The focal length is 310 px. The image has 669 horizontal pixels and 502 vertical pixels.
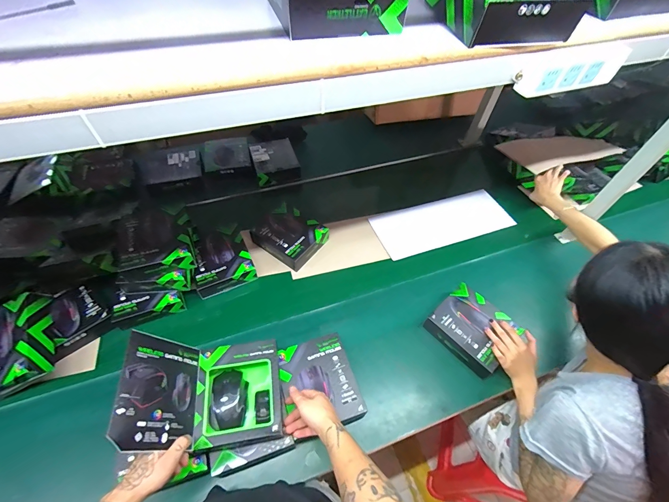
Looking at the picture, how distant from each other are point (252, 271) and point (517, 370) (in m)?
0.688

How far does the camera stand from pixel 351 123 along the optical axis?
1251 millimetres

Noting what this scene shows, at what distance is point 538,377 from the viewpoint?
2.508 feet

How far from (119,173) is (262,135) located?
50.4cm

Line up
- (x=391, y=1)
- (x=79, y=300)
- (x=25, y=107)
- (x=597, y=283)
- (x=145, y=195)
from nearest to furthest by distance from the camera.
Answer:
(x=25, y=107) → (x=391, y=1) → (x=597, y=283) → (x=79, y=300) → (x=145, y=195)

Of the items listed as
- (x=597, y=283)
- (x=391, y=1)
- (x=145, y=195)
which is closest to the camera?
(x=391, y=1)

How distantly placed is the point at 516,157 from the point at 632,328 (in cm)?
75.5

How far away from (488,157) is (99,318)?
1346 millimetres

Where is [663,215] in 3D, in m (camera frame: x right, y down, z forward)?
(1.164, -0.127, 1.115)

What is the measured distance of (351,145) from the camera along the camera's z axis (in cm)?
131.7

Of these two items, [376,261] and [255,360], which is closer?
[255,360]

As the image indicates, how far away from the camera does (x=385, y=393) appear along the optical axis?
28.88 inches

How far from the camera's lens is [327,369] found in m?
0.694

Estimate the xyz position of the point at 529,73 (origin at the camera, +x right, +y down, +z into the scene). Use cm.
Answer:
(28.5, -26.0, 46.0)

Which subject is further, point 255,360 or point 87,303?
point 87,303

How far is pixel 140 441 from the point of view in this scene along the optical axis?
48.0 centimetres

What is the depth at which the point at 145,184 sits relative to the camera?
0.992 m

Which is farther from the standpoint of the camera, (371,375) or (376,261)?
(376,261)

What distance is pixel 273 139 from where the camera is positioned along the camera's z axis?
120.0 cm

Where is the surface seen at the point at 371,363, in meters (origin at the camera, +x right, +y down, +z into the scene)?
(0.090, 0.278, 0.775)

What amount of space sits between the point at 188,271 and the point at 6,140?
1.603 ft

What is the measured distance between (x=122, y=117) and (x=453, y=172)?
1261 mm

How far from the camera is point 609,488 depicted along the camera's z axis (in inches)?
22.62
